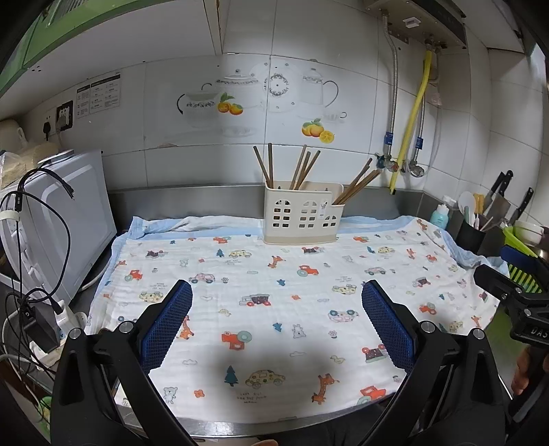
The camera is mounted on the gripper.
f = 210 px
Prompt: Order point <163, 85> and point <417, 85> by distance to the camera: which is closest?
Response: Point <163, 85>.

Prompt: Order point <362, 167> and point <386, 251> by distance to the camera: which is closest?
Response: Point <386, 251>.

Prompt: At what distance from the camera does the cream holder near <301, 216> appear? No need to be exact.
Response: ~490 millimeters.

